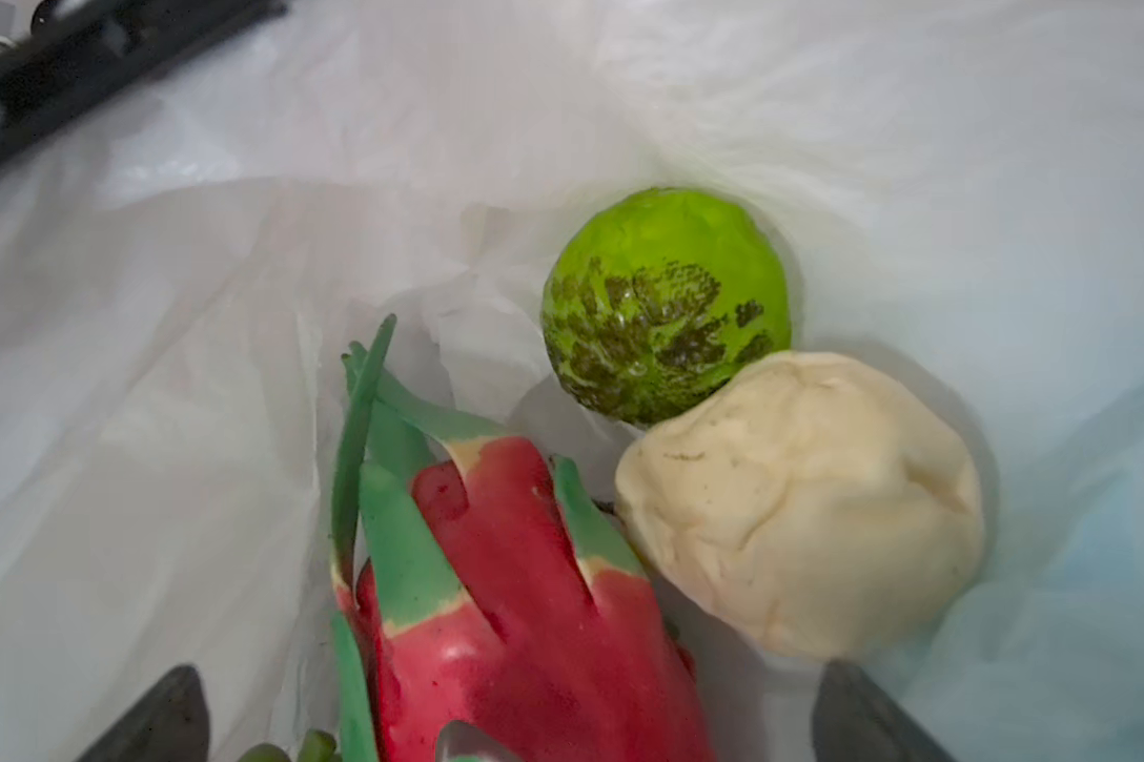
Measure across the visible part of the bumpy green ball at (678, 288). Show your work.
Real size ≈ 7.0 cm
Edges: (554, 367), (762, 236)
Apparent size = √((762 - 554)² + (367 - 236)²) = 246 px
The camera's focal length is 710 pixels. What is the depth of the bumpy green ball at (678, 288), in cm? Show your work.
Depth = focal length × real size / apparent size = 710 × 7.0 / 246 = 20.2 cm
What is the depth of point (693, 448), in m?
0.178
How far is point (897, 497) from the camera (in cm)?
15.4
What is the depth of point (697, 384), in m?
0.199
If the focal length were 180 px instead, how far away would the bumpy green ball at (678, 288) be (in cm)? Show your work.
Depth = focal length × real size / apparent size = 180 × 7.0 / 246 = 5.1 cm
